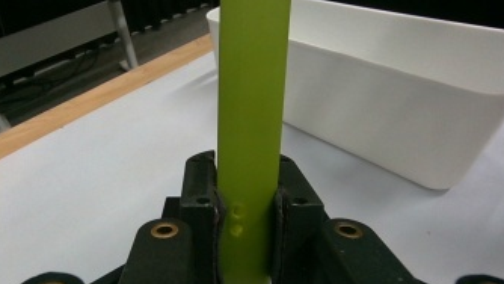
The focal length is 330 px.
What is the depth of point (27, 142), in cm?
42.2
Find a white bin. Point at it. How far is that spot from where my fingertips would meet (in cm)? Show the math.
Where the fingertips would meet: at (234, 191), depth: about 11.4 cm
White bin: at (408, 82), depth: about 22.2 cm
Ahead = object depth - fingertip depth = 22.2 - 11.4 = 10.8 cm
Right of the fingertips: about 12.8 cm
Down from the fingertips: about -6.7 cm
Straight-line distance = sqrt(ahead^2 + right^2 + down^2) = sqrt(10.8^2 + 12.8^2 + (-6.7)^2) = 18.0 cm
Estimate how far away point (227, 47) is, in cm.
7.8
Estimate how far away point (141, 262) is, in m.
0.063
